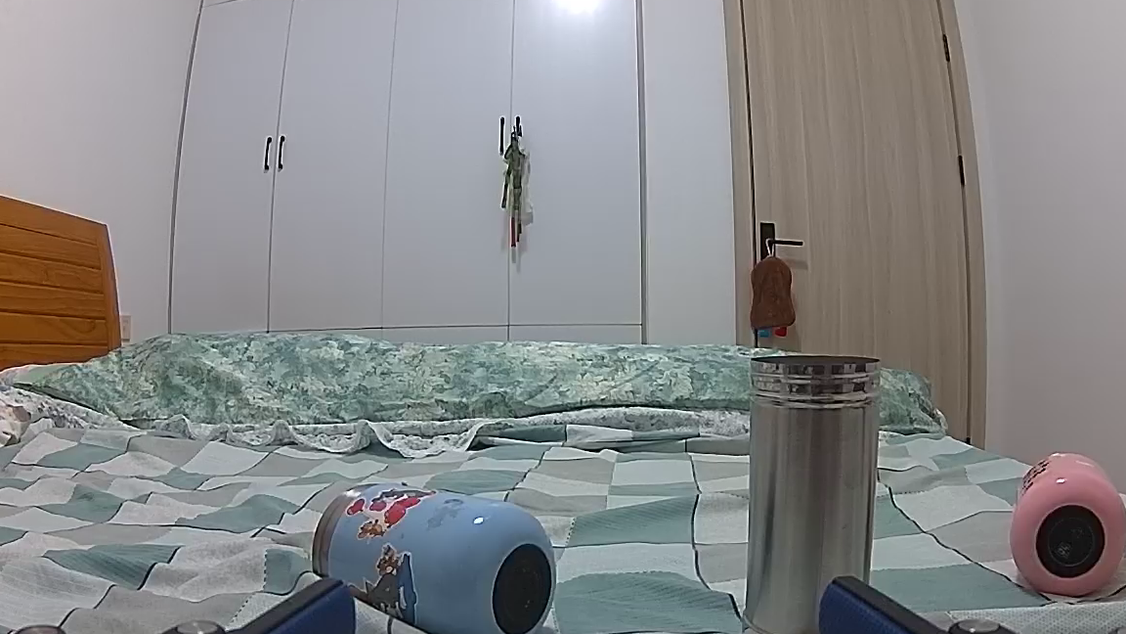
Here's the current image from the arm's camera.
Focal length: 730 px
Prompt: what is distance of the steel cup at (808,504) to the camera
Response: Somewhere near 0.324 m.

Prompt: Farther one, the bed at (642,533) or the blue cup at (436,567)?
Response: The farther one is the bed.

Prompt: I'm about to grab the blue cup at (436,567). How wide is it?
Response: 0.070 m wide.

